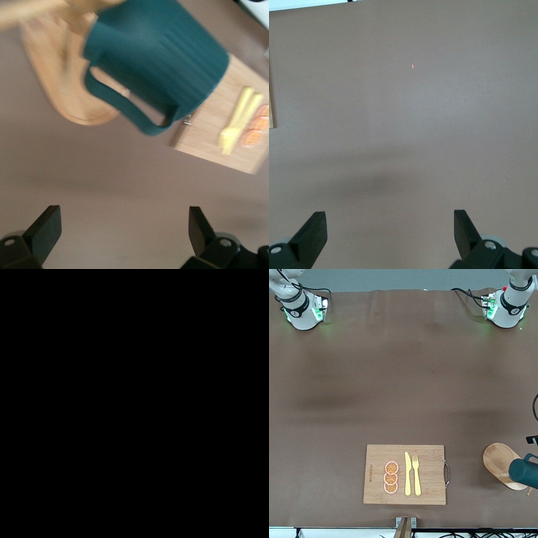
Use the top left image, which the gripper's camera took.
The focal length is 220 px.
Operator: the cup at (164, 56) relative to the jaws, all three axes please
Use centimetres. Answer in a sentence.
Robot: It's 2.8 cm right, 11.8 cm up and 0.5 cm back.
